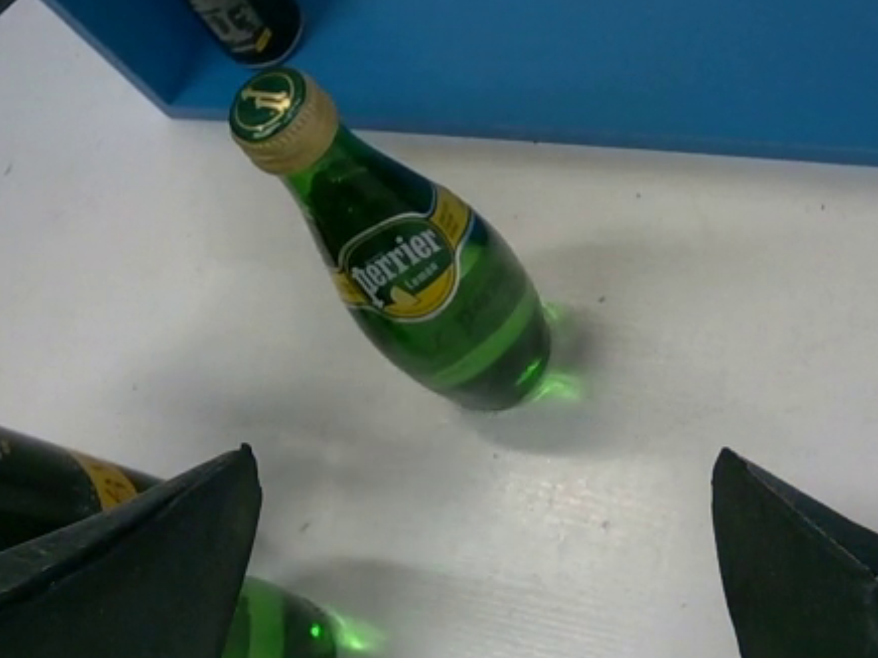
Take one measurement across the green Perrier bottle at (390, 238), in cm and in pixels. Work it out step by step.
Actual size ≈ 5.0 cm
Opposite edges: (339, 290), (441, 188)
Size in pixels = √((441 - 339)² + (290 - 188)²) = 144 px
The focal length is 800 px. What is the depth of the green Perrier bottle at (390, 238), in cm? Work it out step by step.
Distance from the camera = focal length × actual size / size in pixels = 800 × 5.0 / 144 = 27.8 cm
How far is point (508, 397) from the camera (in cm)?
35.4
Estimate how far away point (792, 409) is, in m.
0.326
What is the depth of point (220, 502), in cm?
13.2
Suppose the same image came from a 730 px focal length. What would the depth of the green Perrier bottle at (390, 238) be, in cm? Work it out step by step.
Distance from the camera = focal length × actual size / size in pixels = 730 × 5.0 / 144 = 25.3 cm
